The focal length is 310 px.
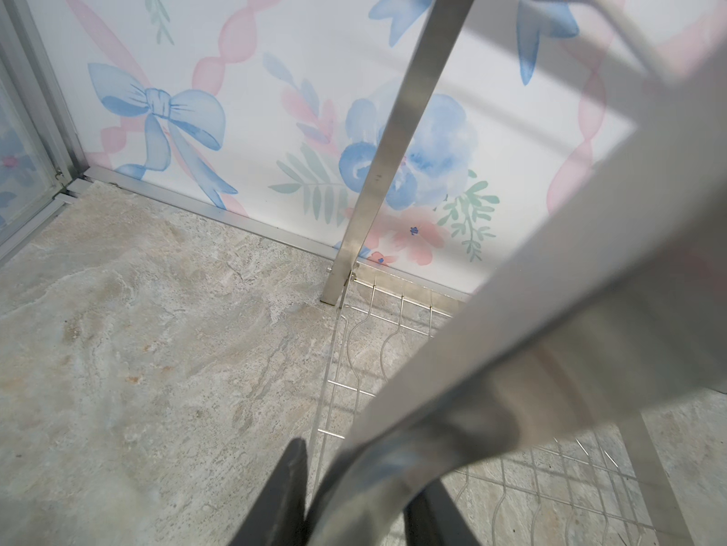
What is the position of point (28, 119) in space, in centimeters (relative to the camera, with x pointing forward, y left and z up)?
(32.9, 36.6, 15.7)

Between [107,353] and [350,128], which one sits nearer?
[107,353]

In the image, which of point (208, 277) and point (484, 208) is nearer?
point (208, 277)

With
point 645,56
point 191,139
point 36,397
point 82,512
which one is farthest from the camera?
point 191,139

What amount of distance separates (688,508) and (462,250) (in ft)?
1.353

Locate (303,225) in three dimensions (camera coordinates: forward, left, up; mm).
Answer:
(438, 86, 62)

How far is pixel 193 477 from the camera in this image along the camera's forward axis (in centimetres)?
24.1

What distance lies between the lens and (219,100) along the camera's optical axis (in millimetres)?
332

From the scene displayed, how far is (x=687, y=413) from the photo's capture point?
1.610 feet

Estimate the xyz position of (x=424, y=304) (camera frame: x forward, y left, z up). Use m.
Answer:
(0.432, -0.086, -0.042)

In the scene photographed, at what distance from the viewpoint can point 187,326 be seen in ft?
1.006

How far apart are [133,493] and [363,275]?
0.307m

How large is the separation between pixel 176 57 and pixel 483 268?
1.460 feet

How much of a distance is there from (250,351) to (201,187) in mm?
231

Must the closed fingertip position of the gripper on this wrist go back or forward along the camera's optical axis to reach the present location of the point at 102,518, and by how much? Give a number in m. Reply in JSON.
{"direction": "forward", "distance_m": 0.118}

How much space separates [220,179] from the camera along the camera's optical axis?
39.9cm

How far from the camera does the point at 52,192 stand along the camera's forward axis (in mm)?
372

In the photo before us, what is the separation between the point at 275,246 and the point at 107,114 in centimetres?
23.4

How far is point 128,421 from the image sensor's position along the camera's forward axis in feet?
0.812

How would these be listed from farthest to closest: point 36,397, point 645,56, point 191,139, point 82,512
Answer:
1. point 191,139
2. point 645,56
3. point 36,397
4. point 82,512

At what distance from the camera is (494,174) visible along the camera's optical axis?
362mm

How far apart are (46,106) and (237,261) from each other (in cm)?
25.2

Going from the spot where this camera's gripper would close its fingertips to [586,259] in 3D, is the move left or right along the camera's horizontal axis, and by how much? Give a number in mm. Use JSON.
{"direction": "right", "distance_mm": 31}

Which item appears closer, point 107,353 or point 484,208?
point 107,353

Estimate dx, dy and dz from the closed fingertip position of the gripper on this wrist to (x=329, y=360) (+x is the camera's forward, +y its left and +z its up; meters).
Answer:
(0.245, 0.035, -0.039)

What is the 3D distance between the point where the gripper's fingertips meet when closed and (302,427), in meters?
0.222

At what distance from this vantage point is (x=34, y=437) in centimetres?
22.3
